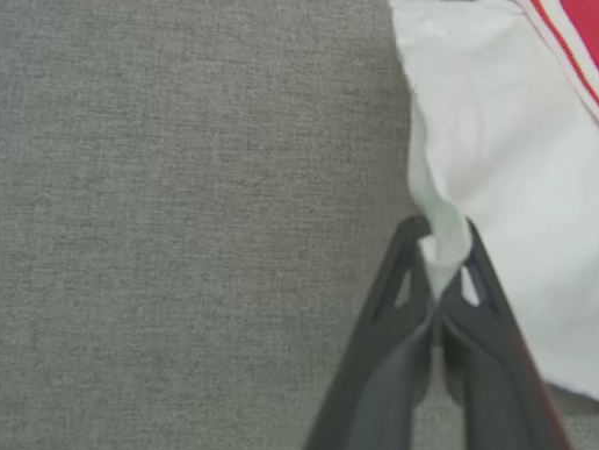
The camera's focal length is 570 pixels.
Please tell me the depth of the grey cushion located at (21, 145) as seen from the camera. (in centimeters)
19cm
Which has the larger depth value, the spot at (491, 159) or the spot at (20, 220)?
the spot at (20, 220)
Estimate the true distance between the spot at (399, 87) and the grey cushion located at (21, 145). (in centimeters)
12cm
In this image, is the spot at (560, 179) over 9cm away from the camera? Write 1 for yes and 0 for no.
1
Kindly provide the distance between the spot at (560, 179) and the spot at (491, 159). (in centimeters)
2cm
